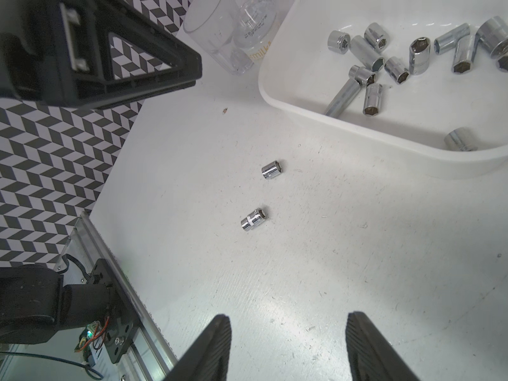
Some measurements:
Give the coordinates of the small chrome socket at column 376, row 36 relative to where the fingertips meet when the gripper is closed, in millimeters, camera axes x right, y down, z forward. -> (111, -214, 137)
